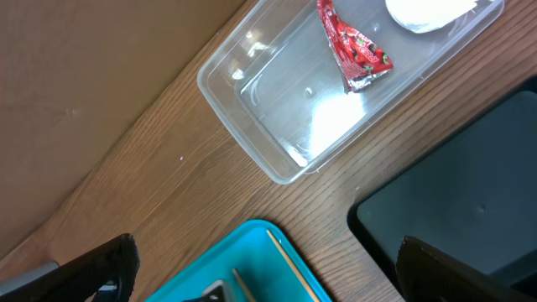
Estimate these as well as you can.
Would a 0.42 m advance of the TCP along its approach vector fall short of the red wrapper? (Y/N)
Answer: N.
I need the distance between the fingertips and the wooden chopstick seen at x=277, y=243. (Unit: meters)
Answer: 0.339 m.
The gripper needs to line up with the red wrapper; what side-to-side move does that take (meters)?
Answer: Right by 0.128 m.
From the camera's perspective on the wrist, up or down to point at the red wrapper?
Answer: Up.
